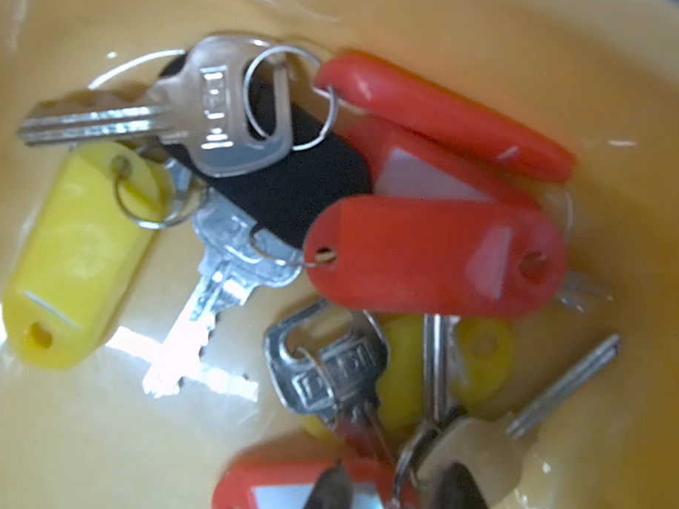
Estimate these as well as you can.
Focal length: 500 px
Prompt: Longest visible extent of the yellow-tagged key at pixel 85,246 (centimeters)?
Response: 4.8 centimetres

Prompt: Estimate the camera's range to the red-tagged key at pixel 372,85. [centimeters]
Response: 9.1 centimetres

